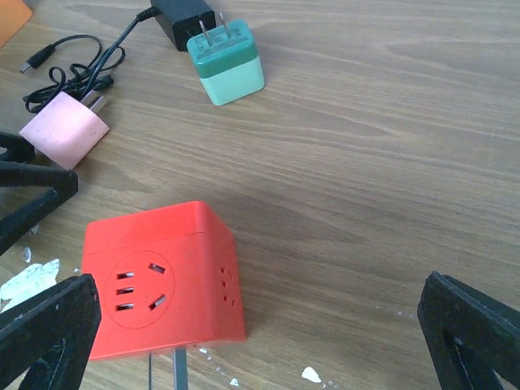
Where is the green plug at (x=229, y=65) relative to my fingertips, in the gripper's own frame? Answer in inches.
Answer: 0.8 in left, 1.5 in up and 6.1 in forward.
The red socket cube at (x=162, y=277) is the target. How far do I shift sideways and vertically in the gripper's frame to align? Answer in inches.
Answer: 1.6 in left and 1.1 in down.
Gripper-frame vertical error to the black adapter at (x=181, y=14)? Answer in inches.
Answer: 2.6 in up.
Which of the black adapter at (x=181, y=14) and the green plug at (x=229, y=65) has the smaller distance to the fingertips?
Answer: The green plug.
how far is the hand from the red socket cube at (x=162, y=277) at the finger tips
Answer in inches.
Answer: 2.5 in.
